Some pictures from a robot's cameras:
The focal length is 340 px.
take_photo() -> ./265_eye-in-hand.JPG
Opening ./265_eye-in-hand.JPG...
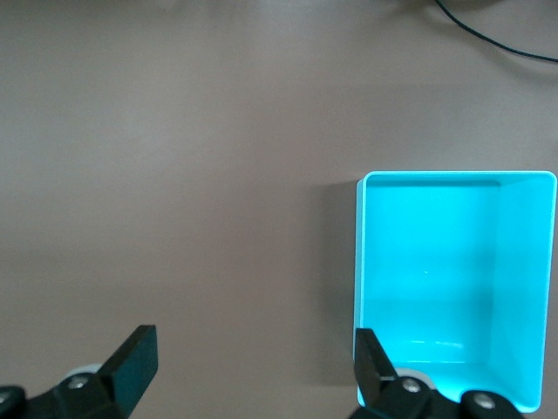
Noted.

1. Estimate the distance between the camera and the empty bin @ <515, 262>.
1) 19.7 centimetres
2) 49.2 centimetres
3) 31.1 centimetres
2) 49.2 centimetres
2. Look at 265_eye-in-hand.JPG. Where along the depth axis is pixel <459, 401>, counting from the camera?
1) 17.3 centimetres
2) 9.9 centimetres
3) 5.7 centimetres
2) 9.9 centimetres
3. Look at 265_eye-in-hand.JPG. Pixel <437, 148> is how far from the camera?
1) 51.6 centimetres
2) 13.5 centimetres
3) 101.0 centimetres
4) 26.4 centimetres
1) 51.6 centimetres
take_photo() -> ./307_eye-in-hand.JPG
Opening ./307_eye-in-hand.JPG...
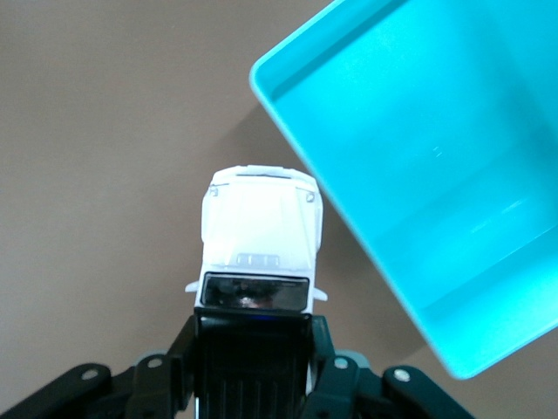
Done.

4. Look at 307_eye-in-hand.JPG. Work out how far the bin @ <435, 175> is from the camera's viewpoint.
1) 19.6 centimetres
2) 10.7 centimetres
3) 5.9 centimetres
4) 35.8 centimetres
4) 35.8 centimetres
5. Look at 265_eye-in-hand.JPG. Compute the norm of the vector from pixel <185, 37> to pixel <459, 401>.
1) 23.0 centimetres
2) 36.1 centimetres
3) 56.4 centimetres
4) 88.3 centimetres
3) 56.4 centimetres
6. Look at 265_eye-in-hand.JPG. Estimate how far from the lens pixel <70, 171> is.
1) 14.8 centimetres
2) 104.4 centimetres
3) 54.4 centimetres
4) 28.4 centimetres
3) 54.4 centimetres
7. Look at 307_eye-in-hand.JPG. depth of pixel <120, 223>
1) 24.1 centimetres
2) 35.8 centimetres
2) 35.8 centimetres
